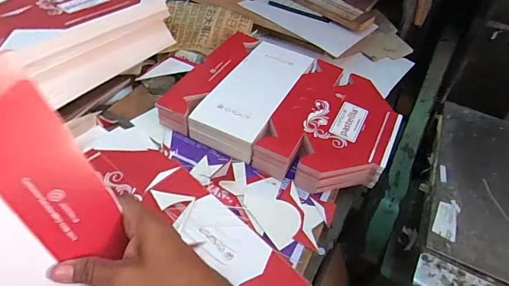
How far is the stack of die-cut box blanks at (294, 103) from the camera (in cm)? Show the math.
Opposite edges: (177, 81), (384, 170)
Actual span ≈ 42.4 cm
Span in the image = √((384 − 177)² + (170 − 81)²) = 225 px
Focal length ≈ 350 px
Distance = focal length × actual span ÷ span in the image = 350 × 42.4 ÷ 225 = 66.0 cm
